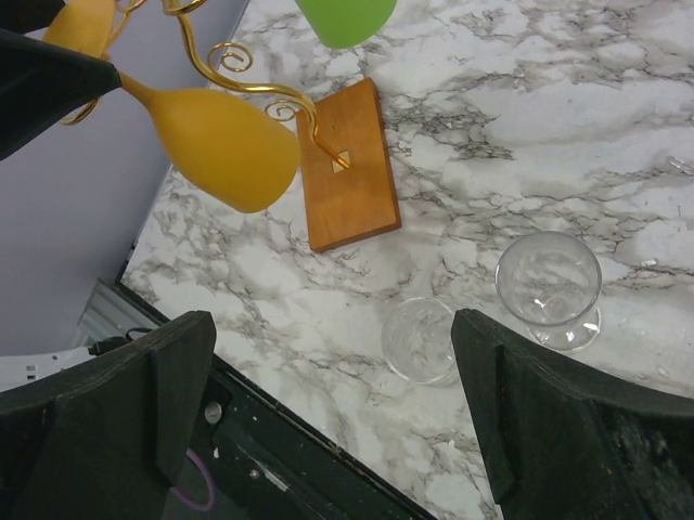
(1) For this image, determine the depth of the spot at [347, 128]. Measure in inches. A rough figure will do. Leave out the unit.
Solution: 22
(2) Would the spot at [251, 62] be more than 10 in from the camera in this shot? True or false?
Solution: true
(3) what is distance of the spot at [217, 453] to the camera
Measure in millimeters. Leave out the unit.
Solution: 566
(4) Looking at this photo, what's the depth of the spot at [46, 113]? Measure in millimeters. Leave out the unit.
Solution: 207
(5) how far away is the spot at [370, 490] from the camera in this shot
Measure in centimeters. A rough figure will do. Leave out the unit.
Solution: 46
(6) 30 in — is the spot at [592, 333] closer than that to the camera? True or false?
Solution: true
